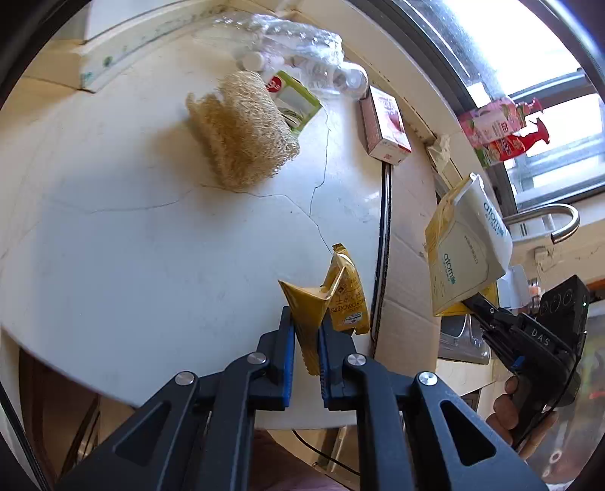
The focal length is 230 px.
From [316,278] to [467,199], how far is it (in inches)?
5.00

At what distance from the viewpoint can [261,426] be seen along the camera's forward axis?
0.434 ft

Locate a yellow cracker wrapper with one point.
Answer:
[332, 294]

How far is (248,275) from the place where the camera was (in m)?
0.154

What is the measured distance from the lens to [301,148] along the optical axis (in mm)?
210

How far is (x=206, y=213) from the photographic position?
144mm

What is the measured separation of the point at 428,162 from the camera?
0.422 m

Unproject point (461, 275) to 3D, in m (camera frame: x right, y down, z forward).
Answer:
(0.108, 0.013, 0.130)

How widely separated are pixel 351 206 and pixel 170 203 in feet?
0.560

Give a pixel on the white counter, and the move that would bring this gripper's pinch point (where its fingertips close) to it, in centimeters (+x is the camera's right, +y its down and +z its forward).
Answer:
(131, 244), offset (-10.1, -4.1, -1.9)

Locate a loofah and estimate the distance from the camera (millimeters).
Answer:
(238,135), 138 millimeters

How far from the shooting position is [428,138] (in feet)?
1.419

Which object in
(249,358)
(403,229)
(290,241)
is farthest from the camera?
(403,229)

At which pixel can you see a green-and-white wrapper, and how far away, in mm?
(295,98), 191 mm

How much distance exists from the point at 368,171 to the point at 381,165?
4.4cm

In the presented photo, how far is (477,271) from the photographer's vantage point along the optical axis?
0.112 m

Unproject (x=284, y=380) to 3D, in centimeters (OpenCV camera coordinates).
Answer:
(-0.6, 4.1, 6.9)

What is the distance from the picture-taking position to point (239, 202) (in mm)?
161

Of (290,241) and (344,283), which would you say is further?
(290,241)

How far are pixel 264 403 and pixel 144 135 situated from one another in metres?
0.178

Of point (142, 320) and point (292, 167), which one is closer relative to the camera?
point (142, 320)
